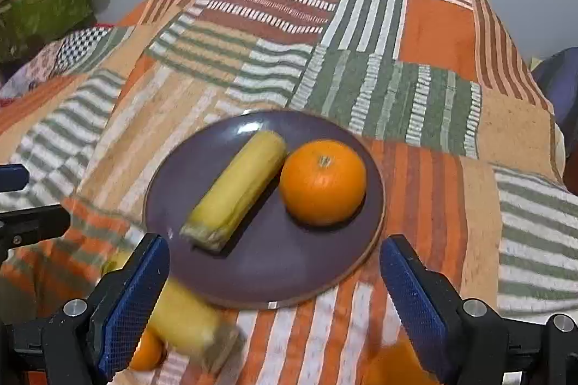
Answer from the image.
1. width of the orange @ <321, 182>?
63mm
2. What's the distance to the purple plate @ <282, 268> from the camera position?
224mm
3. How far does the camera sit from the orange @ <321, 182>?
226mm
